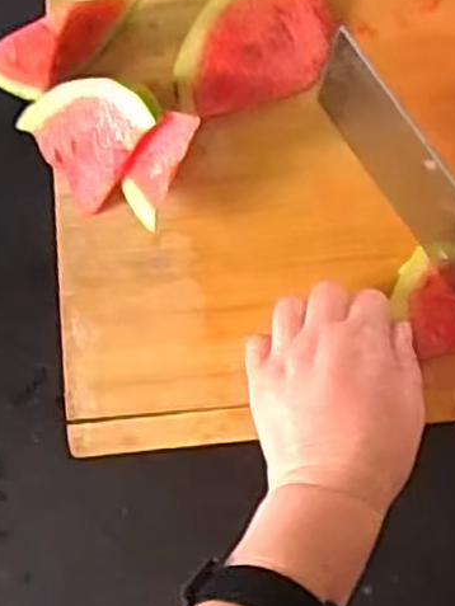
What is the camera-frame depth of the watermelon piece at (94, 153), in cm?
50.8
